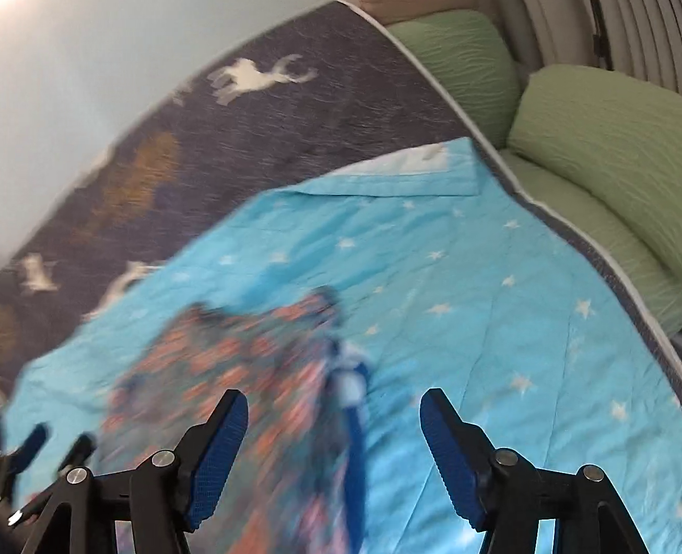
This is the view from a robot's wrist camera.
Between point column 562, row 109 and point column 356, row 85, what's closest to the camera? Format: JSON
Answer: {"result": "point column 562, row 109"}
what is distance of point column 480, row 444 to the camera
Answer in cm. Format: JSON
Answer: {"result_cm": 7.7}
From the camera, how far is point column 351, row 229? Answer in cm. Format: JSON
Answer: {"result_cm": 50.5}
